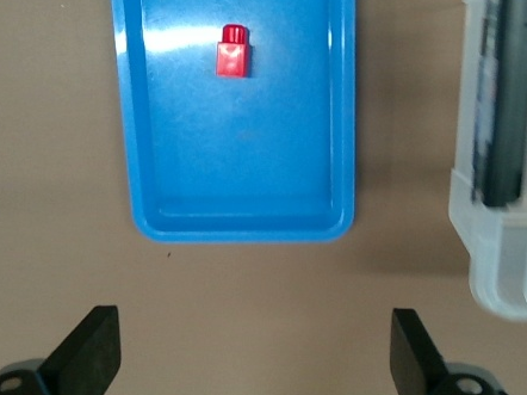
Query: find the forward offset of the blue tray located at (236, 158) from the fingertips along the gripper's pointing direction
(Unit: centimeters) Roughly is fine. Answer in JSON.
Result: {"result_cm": 40}
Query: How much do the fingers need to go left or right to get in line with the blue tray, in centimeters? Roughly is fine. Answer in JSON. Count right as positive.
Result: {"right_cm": -5}
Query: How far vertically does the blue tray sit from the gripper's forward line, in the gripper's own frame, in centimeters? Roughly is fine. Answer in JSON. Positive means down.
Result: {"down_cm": -3}
